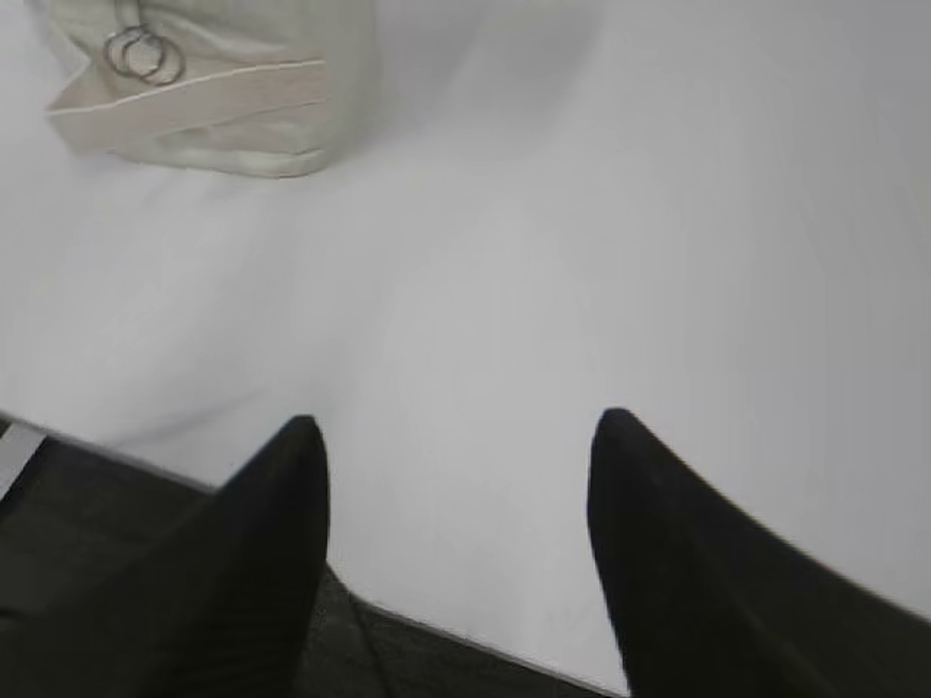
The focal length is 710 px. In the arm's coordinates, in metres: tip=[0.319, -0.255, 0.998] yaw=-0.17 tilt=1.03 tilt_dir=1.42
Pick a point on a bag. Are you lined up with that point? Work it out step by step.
Bag: pixel (253, 87)
Where the gripper would land, going straight down: (469, 679)
Gap right in the image ≈ -0.110 m
Gap up in the image ≈ 0.279 m
Image right, in the arm's axes = (cos(yaw), sin(yaw)) = (cos(-0.17), sin(-0.17)) = (0.986, -0.169)
Image up, in the arm's axes = (-sin(yaw), cos(yaw)) = (0.169, 0.986)
Move = gap right · image right + gap up · image up = -0.110 · (0.986, -0.169) + 0.279 · (0.169, 0.986) = (-0.061, 0.294) m
New position = tip + move = (0.319, -0.255) + (-0.061, 0.294) = (0.258, 0.039) m
Length of the move = √((-0.061)² + 0.294²) = 0.300 m
Lined up (within 0.02 m)? 0.300 ≥ 0.02, so no
